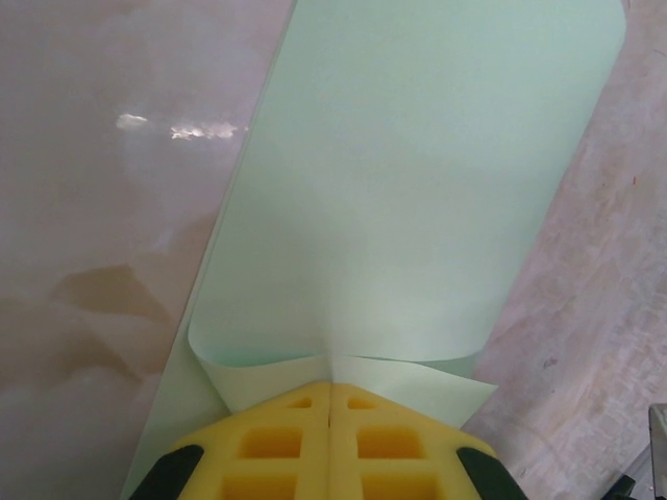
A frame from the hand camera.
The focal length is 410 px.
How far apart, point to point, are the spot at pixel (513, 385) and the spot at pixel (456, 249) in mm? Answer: 86 mm.
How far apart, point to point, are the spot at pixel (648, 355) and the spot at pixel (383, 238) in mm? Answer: 320 mm.
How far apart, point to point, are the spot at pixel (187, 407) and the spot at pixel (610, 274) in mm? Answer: 194 mm.
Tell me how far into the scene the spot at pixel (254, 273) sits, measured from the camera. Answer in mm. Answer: 71 mm.
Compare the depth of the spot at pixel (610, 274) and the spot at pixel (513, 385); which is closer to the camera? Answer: The spot at pixel (513, 385).
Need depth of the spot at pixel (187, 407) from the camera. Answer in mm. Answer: 72 mm.
